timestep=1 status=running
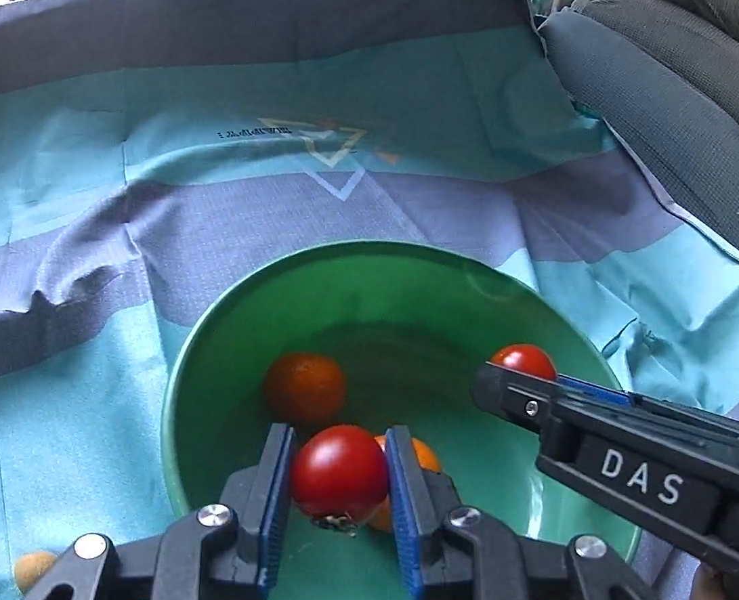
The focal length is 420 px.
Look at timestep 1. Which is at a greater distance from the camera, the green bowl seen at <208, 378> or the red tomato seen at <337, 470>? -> green bowl
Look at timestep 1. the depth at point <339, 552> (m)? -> 0.168
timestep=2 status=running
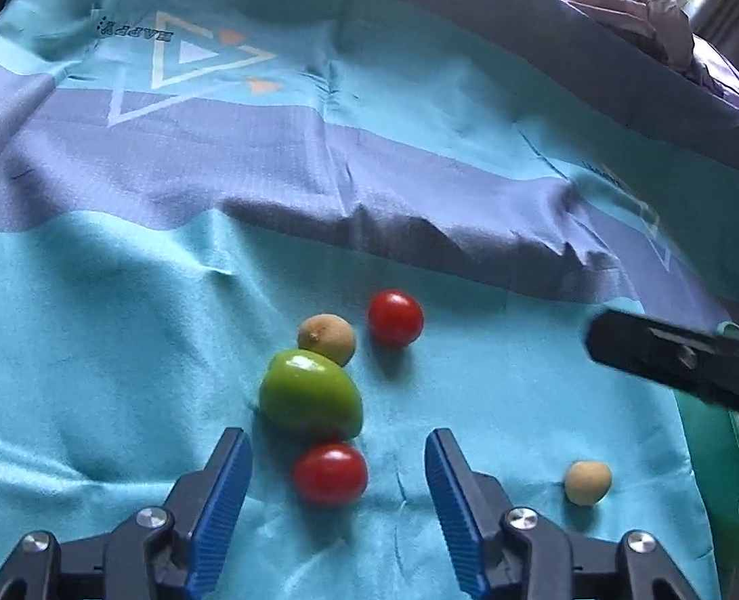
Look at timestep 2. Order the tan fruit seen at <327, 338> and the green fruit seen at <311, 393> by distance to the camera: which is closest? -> green fruit
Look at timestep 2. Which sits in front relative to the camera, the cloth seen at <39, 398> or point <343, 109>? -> cloth seen at <39, 398>
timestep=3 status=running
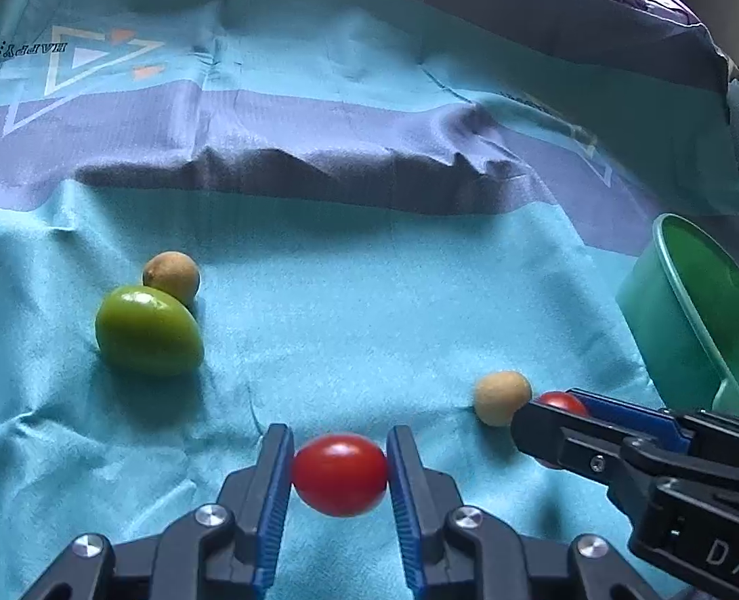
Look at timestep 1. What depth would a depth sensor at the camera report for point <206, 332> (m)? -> 0.156
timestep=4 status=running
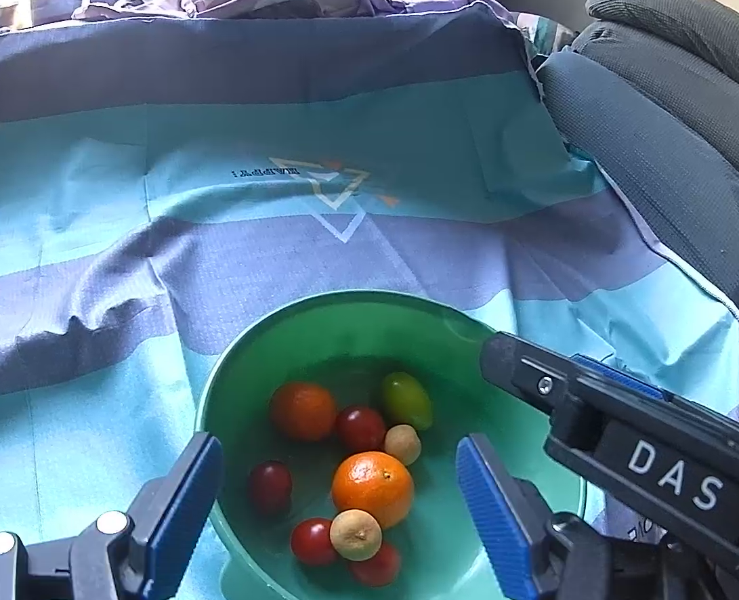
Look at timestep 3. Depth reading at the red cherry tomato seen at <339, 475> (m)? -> 0.104
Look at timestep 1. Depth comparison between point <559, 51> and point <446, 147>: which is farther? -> point <559, 51>
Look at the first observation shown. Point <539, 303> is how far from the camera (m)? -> 0.214
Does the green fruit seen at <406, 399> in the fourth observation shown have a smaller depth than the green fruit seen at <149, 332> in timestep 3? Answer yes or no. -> no
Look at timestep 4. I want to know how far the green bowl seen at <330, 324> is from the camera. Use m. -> 0.263
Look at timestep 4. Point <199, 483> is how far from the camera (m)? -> 0.093
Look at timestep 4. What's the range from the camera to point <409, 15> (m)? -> 0.488
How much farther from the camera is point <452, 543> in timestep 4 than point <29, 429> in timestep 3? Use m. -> 0.125
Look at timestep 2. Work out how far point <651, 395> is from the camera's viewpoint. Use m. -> 0.229
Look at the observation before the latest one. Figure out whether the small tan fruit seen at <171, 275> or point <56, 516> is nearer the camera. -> point <56, 516>
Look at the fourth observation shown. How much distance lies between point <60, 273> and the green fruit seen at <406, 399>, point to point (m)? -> 0.318
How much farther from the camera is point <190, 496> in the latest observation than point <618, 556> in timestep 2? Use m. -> 0.023
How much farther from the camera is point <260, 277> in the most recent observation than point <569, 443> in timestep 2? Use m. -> 0.146
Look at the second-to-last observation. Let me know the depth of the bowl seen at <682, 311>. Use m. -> 0.167
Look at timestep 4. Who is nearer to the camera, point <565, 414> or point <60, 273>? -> point <565, 414>
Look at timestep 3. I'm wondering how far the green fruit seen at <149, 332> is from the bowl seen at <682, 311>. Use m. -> 0.240
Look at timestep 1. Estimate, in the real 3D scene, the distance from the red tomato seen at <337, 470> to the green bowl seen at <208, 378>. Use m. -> 0.082
